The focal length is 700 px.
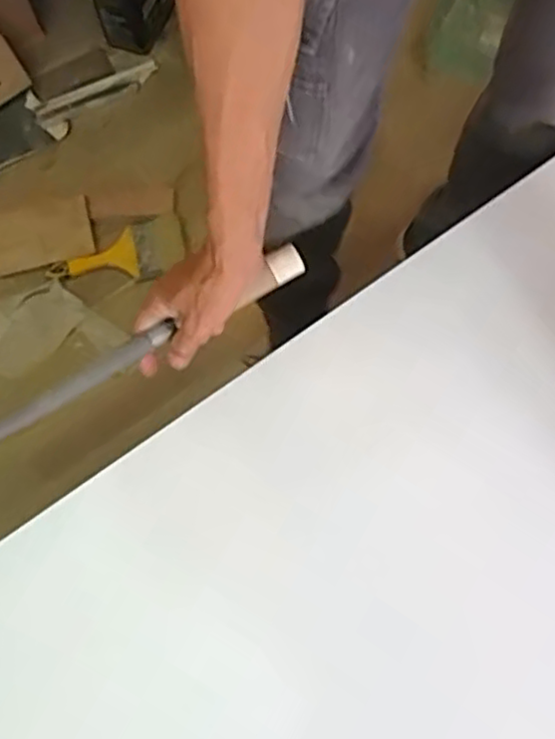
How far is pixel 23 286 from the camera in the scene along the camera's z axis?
44.89 inches

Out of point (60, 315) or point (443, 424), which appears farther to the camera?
point (60, 315)

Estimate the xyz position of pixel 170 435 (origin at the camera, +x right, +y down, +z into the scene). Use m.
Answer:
(-0.091, 0.056, 0.600)

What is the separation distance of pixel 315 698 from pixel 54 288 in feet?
2.661

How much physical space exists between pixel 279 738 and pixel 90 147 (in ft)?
3.358

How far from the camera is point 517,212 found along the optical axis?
0.669 m

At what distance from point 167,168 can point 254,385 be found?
695 millimetres

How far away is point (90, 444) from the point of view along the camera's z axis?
1.038 m

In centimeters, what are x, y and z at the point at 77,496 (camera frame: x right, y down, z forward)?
(-16.6, 10.5, 58.5)

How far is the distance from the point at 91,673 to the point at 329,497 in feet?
0.769

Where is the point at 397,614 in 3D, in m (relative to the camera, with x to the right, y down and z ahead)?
(0.093, 0.191, 0.553)

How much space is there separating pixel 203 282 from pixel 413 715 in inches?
14.41

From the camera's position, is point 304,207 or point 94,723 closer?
point 94,723

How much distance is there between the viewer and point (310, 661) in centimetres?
54.9

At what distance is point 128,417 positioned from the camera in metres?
1.056

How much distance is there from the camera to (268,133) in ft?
1.616

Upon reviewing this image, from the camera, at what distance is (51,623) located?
1.850 ft

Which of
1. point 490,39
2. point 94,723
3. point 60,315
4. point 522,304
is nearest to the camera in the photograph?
point 94,723

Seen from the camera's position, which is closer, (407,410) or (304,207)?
(407,410)

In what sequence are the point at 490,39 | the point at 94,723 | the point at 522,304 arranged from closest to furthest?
the point at 94,723 → the point at 522,304 → the point at 490,39

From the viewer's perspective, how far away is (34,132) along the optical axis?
124.6cm

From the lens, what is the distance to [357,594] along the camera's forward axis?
0.556m

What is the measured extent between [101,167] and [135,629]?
0.866 meters
